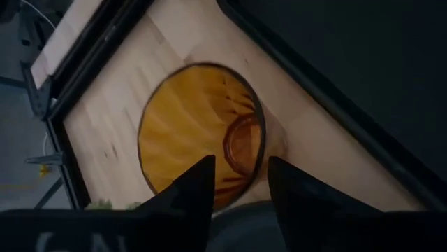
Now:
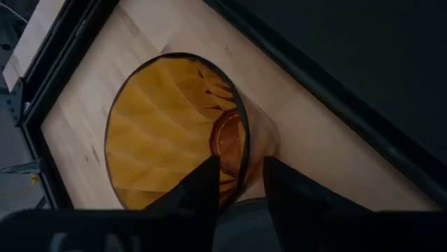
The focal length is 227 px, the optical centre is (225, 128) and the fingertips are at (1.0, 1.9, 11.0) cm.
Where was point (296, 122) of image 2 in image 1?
[306, 131]
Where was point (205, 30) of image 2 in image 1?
[227, 43]
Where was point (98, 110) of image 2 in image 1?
[120, 111]
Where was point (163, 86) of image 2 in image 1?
[191, 90]
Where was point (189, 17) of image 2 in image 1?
[212, 30]
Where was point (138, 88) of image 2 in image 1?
[171, 91]
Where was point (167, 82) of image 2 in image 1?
[195, 88]
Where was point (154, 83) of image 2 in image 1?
[185, 87]
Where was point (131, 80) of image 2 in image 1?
[165, 84]
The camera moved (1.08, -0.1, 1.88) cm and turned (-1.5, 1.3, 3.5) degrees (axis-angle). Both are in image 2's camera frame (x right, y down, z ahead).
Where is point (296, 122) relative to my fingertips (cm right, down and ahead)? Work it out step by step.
Match in image 1: (306, 131)
Lens distortion: small
Corrected for the turn = (306, 131) rotated by (1.5, -1.3, -3.5) degrees = (300, 120)
Disparity in x = 300 - 296 = 4 px, too small to triangulate
Estimated depth ≈ 18.9 cm
Right of the camera = (x - centre x) · depth / focal length = (296 - 225) · 18.9 / 227 = 5.9 cm
Down from the camera = (y - centre y) · depth / focal length = (122 - 128) · 18.9 / 227 = -0.5 cm
Offset = (right, down, depth) - fingertips = (5.9, -0.5, 18.9) - (1.0, 1.9, 11.0) = (4.9, -2.4, 7.9) cm
Between the fingers? no
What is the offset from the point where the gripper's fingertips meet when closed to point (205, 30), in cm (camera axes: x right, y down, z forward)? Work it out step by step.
Match in image 1: (227, 43)
Lens distortion: small
Corrected for the turn = (227, 43) rotated by (1.5, -1.3, -3.5) degrees = (216, 36)
Disparity in x = 216 - 205 = 11 px
Pixels from centre = 216 - 225 = -9 px
Depth = (focal length · move right - pixels from centre · move ahead) / disparity = (227 · 1.08 - (-9) · 1.88) / 11 = (245.16 - (-16.92)) / 11 = 262.08 / 11 = 23.8 cm
Right of the camera = (x - centre x) · depth / focal length = (205 - 225) · 23.8 / 227 = -2.1 cm
Down from the camera = (y - centre y) · depth / focal length = (30 - 128) · 23.8 / 227 = -10.3 cm
Offset = (right, down, depth) - fingertips = (-2.1, -10.3, 23.8) - (1.0, 1.9, 11.0) = (-3.1, -12.2, 12.8) cm
Between the fingers? no
